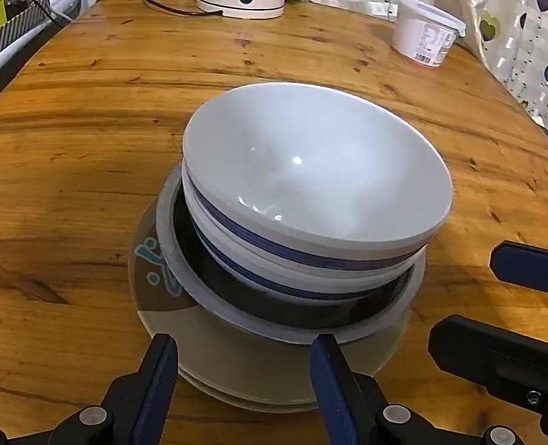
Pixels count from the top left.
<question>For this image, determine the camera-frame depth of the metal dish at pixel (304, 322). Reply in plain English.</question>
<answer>About 135 mm.</answer>
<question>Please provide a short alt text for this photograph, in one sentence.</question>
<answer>A stack of bowls and plates rests on a table in front of a gripper.</answer>
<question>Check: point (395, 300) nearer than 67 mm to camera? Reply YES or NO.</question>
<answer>NO.</answer>
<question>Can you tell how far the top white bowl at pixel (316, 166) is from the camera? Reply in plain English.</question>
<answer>Roughly 185 mm from the viewpoint.</answer>
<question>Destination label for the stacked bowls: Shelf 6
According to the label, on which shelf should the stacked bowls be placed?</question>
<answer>Shelf 6</answer>
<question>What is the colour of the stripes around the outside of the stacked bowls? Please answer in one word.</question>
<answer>Blue</answer>
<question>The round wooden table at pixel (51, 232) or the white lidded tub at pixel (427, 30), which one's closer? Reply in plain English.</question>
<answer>It's the round wooden table.</answer>
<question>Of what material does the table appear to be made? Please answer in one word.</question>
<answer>Wood</answer>
